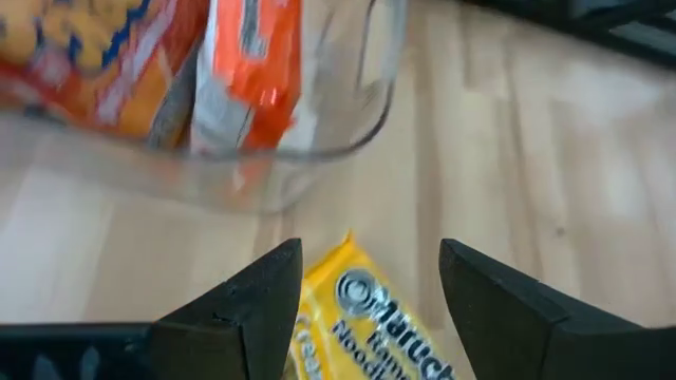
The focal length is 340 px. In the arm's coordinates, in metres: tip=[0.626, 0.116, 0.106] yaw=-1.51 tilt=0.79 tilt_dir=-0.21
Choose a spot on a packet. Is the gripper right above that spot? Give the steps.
Packet: pixel (363, 316)
Spot straight below the gripper: (327, 283)
Error right in the image ≈ 0.019 m
Error up in the image ≈ -0.015 m
Image right, in the arm's axes = (cos(yaw), sin(yaw)) = (cos(-1.51), sin(-1.51)) = (0.061, -0.998)
Image up, in the arm's axes = (-sin(yaw), cos(yaw)) = (0.998, 0.061)
Move = error right × image right + error up × image up = 0.019 × (0.061, -0.998) + (-0.015) × (0.998, 0.061) = (-0.014, -0.020) m
Target = tip + move = (0.626, 0.116) + (-0.014, -0.020) = (0.612, 0.096) m
Length of the move = √((-0.014)² + (-0.020)²) = 0.024 m
Lined up (within 0.02 m)? 0.024 ≥ 0.02, so no
